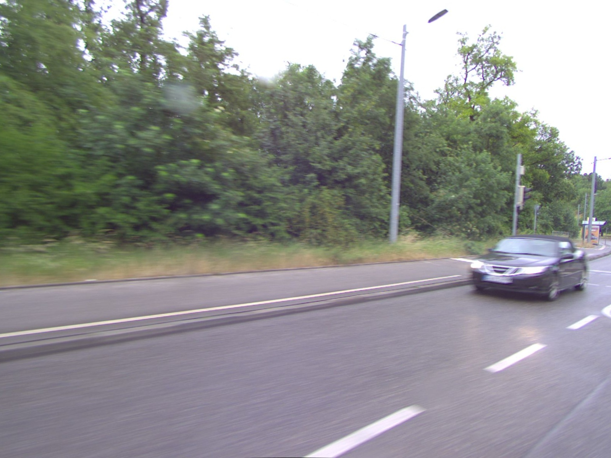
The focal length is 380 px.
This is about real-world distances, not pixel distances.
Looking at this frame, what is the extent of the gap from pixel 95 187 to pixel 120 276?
9.29 feet

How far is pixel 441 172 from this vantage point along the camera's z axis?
27.5m

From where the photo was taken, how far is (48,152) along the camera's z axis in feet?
29.2

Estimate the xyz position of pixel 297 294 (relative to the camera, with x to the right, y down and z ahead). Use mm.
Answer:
(-160, 1226, 7264)

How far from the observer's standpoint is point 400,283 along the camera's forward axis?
9275 mm

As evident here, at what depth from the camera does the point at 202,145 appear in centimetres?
1081

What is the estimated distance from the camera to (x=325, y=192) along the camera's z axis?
1392cm

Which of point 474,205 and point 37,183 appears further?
point 474,205

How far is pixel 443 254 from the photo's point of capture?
53.3 ft

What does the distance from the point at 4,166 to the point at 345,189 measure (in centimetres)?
1073

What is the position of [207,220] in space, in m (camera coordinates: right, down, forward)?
(-2.70, -0.22, 10.29)

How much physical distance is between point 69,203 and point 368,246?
10234mm

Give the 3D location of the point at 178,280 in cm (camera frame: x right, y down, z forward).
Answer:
(-266, 103, 778)

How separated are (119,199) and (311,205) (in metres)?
6.85

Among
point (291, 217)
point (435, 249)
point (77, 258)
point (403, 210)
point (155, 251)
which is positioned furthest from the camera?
point (403, 210)

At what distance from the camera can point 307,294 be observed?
7421mm

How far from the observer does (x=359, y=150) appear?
17364mm

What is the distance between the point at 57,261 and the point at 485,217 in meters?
21.7

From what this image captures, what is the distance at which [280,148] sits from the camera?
16.7 m

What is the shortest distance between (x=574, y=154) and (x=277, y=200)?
6486 cm

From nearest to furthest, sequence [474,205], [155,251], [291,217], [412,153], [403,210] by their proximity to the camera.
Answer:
[155,251] < [291,217] < [403,210] < [412,153] < [474,205]

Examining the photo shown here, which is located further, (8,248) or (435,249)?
(435,249)

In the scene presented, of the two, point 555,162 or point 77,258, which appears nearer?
point 77,258
